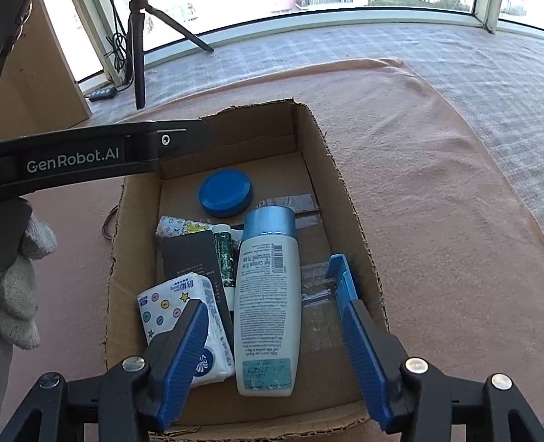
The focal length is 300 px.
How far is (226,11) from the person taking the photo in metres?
0.493

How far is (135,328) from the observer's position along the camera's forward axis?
194mm

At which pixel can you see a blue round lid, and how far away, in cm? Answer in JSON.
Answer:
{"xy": [227, 194], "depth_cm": 26.8}

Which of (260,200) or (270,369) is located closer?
(270,369)

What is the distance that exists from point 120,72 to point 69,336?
0.477 metres

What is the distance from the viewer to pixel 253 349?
0.588ft

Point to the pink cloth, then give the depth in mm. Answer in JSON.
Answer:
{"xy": [443, 192], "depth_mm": 266}

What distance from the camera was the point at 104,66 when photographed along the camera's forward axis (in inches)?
18.24

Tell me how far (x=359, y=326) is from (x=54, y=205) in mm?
407

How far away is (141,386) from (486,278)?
266mm

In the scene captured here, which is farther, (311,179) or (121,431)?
(311,179)

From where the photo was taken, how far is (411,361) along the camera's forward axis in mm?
74

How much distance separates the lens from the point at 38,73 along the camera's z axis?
0.352 metres

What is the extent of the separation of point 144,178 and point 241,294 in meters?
0.153

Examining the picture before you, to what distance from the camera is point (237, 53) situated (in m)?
0.485

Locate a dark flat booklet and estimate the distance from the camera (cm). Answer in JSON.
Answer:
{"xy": [189, 254], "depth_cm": 23.4}

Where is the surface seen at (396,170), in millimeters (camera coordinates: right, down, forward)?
(126, -52, 286)

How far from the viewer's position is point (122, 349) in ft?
0.559

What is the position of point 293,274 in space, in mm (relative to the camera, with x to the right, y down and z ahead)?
(15, 37, 209)

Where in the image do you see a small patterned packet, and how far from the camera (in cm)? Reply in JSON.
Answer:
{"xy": [178, 226], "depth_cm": 25.8}

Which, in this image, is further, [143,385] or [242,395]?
[242,395]
